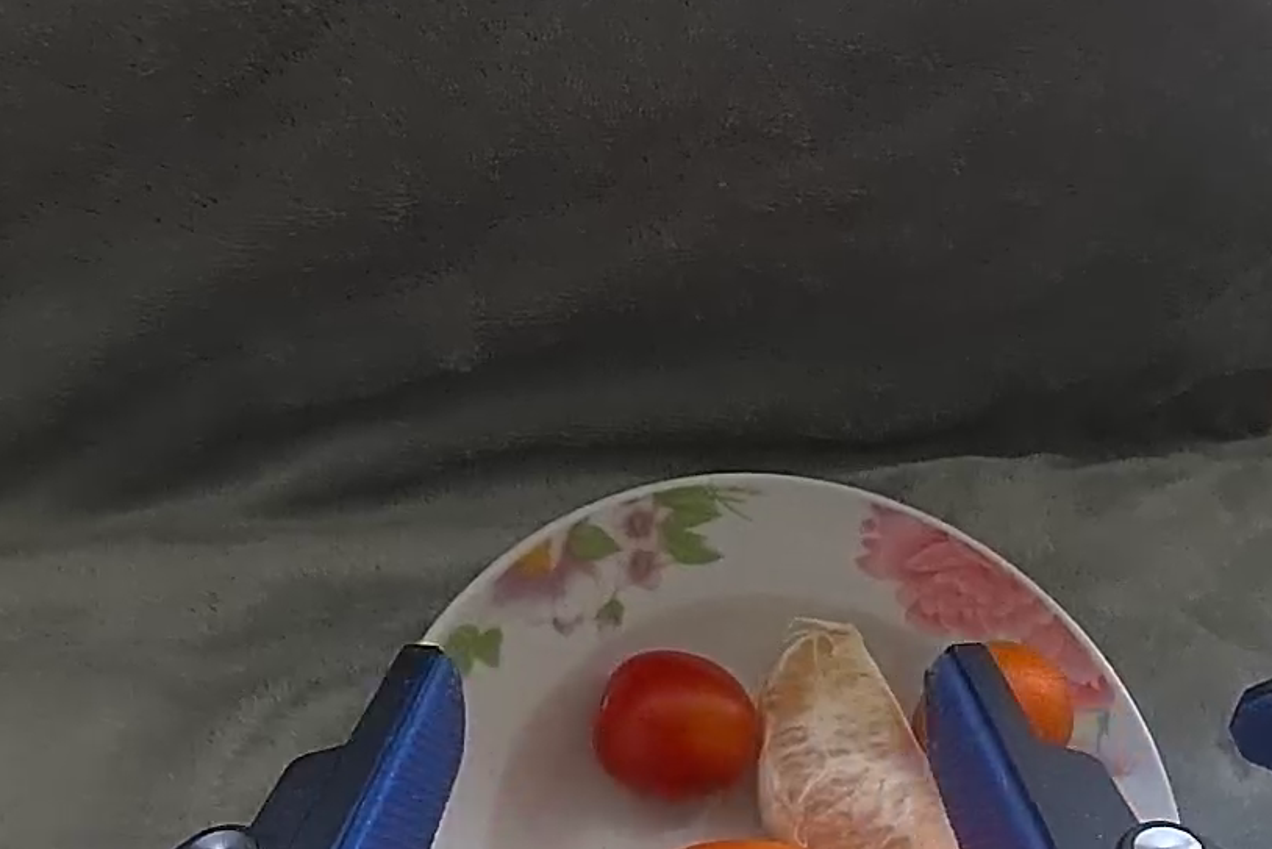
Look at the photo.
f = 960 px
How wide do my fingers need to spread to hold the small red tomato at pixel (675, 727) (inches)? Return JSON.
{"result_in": 1.3}
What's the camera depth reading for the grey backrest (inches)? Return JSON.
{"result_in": 5.8}
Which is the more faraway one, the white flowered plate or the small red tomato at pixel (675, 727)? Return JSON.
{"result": "white flowered plate"}
